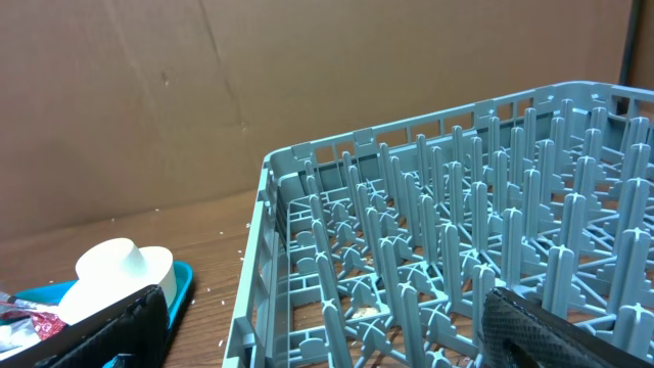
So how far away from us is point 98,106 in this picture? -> 57.5 centimeters
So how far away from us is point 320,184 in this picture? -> 51.8 centimeters
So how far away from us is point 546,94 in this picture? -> 49.2 centimeters
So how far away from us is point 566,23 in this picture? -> 53.1 centimeters
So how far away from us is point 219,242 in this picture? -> 49.7 centimeters
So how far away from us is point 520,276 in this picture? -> 31.2 centimeters
